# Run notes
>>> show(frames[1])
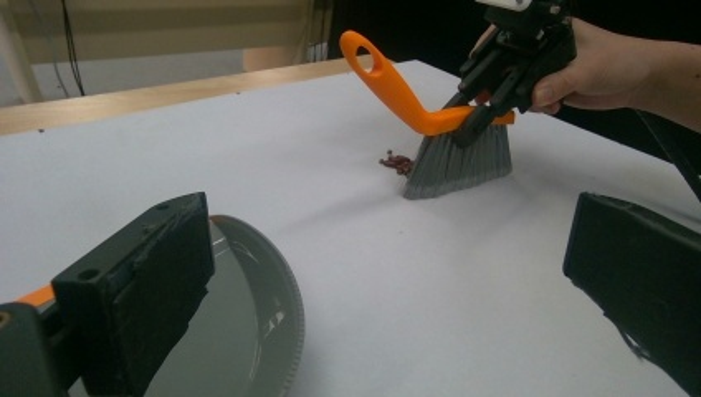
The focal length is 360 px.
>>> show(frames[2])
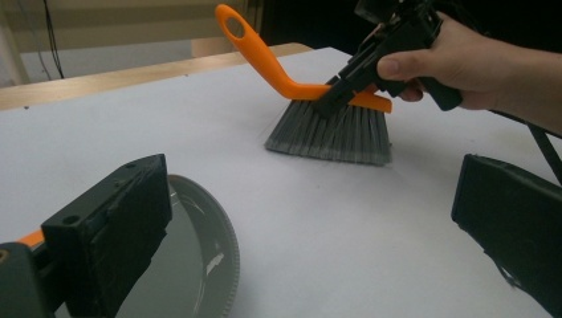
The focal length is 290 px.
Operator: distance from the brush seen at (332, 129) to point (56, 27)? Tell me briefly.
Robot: roughly 57.3 in
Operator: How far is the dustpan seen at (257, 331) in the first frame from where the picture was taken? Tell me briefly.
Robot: The depth is 7.9 in.
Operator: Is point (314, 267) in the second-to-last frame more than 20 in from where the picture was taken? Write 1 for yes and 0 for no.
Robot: 0
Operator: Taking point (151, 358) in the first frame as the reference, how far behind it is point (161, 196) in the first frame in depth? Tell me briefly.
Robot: Looks like 8.3 in.
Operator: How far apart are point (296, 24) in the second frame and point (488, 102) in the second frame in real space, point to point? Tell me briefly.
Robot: 47.8 in
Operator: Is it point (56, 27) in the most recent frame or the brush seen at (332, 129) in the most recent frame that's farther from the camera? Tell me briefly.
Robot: Point (56, 27) in the most recent frame is deeper.
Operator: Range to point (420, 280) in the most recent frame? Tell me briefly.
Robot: It's roughly 8.7 in from the lens.
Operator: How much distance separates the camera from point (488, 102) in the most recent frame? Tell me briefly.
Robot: The camera is 11.0 in from point (488, 102) in the most recent frame.
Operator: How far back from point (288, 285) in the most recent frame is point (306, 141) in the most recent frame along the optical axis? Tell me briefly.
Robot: I'd say 4.5 in.
